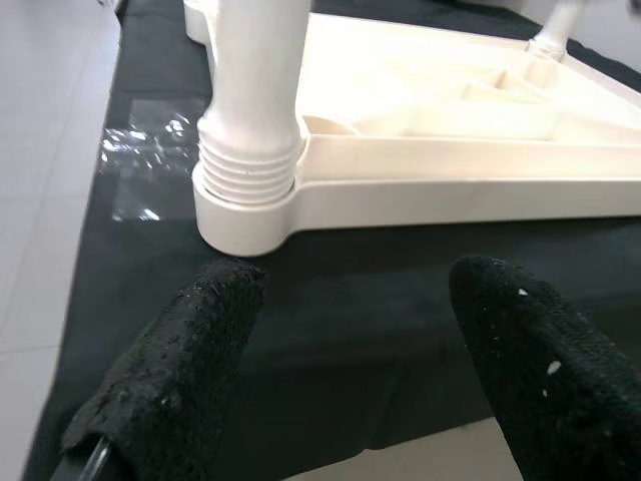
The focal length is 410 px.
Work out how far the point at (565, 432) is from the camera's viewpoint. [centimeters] around 6.1 cm
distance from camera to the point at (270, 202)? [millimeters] around 191 mm
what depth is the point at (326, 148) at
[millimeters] around 218 mm
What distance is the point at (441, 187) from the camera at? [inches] around 9.0 in
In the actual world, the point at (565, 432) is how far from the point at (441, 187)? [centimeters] around 17.9 cm
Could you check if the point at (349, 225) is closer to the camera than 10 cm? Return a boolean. false
